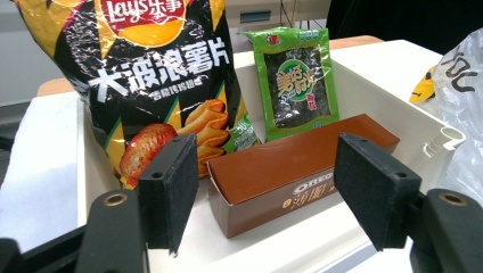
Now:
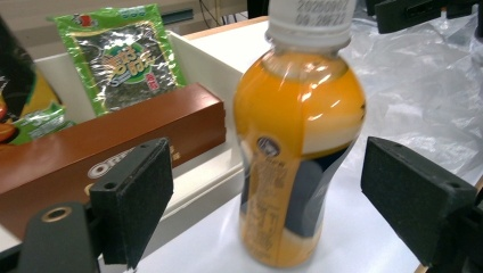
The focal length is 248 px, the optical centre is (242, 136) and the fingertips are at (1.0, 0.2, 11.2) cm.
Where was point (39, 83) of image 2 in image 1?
[241, 95]
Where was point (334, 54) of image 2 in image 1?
out of view
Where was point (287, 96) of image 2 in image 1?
out of view
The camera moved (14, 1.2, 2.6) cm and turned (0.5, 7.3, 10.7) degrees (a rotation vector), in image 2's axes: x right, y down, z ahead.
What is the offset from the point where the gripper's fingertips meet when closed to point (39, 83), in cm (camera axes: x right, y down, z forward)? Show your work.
Same point in image 1: (241, 95)
Lens distortion: small
With the camera's turn undone = (241, 95) rotated by (-0.5, -7.3, -10.7) degrees = (202, 101)
Shift in x = 202 - 39 = 163 px
Pixels from centre = 202 - 242 = -40 px
Depth = (focal length * move right - pixels from centre * move ahead) / shift = (248 * 14 - (-40) * 2.6) / 163 = (3472 - (-104)) / 163 = 3576 / 163 = 21.9 cm
Right of the camera ~ -18.1 cm
Down from the camera ~ -4.7 cm
From the fingertips = (right, down, depth) - fingertips = (-18.1, -4.7, 21.9) - (1.0, 0.2, 11.2) = (-19.1, -4.9, 10.7) cm
Between the fingers? no
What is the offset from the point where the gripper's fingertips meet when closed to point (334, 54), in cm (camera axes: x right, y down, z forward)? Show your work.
Same point in image 1: out of view, so can't triangulate
Depth by eye ~ 9.3 cm
Right of the camera = (x - centre x) * depth / focal length = (334 - 242) * 9.3 / 248 = 3.5 cm
Down from the camera = (y - centre y) * depth / focal length = (54 - 136) * 9.3 / 248 = -3.1 cm
From the fingertips = (right, down, depth) - fingertips = (3.5, -3.1, 9.3) - (1.0, 0.2, 11.2) = (2.5, -3.3, -1.9) cm
Between the fingers? no
